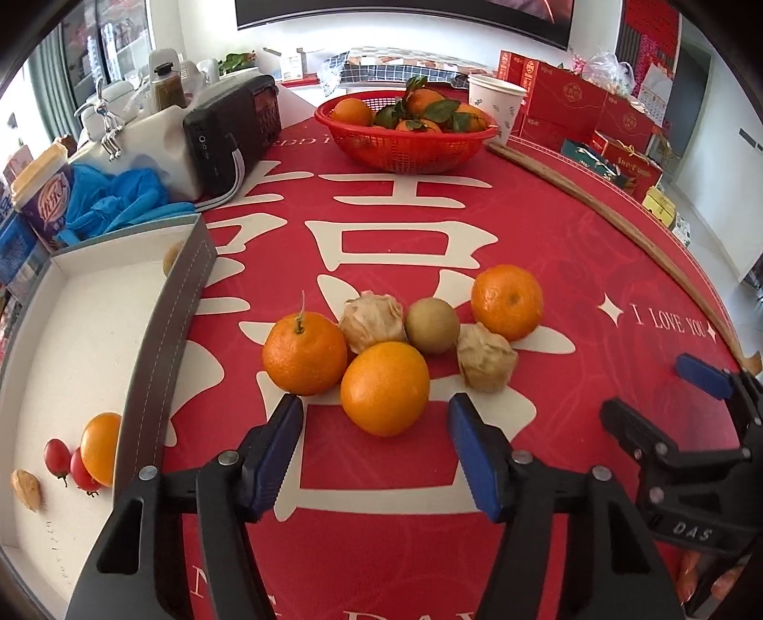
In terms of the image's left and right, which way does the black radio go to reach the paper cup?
right
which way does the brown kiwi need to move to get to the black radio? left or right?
left
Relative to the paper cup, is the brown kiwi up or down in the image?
down
